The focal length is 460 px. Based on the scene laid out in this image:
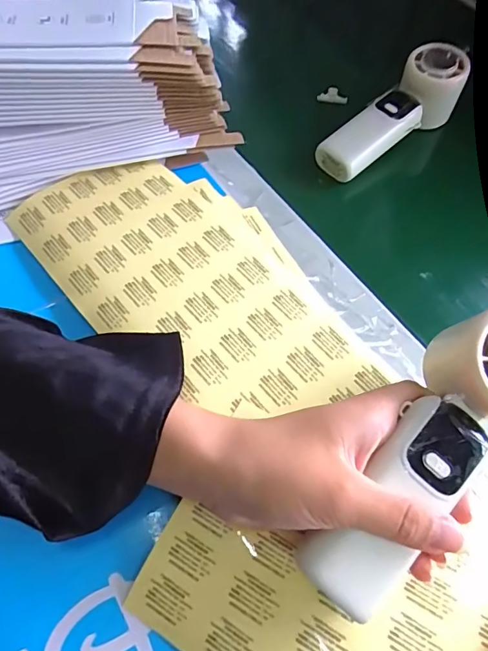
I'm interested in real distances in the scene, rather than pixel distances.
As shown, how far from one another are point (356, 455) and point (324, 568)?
5.1cm

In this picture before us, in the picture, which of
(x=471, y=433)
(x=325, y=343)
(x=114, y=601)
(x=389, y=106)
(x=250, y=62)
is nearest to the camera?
(x=471, y=433)

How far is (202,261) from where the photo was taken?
0.325 metres

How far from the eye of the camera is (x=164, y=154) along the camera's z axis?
14.89 inches

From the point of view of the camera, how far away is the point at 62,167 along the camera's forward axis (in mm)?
359

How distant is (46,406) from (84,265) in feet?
0.427

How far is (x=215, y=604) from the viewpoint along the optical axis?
8.93 inches

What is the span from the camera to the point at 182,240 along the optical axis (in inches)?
13.09

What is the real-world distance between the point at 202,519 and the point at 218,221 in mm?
205

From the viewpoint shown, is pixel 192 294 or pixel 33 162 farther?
pixel 33 162

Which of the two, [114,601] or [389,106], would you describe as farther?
[389,106]

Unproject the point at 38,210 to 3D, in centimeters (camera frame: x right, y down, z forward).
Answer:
(-15.6, -8.7, 35.1)

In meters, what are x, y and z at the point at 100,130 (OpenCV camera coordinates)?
(-0.107, -0.146, 0.345)

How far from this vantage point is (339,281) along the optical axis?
1.164ft

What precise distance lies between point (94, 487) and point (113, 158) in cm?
25.6

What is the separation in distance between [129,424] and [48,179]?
243mm

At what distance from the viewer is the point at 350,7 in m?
0.781

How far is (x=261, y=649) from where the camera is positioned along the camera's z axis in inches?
8.55

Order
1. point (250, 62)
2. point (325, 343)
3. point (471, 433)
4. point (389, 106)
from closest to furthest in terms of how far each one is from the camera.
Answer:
point (471, 433) → point (325, 343) → point (389, 106) → point (250, 62)

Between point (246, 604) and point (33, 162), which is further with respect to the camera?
point (33, 162)

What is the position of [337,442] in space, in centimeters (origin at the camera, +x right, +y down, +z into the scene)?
(4.1, 5.1, 20.4)

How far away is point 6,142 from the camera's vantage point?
0.330m
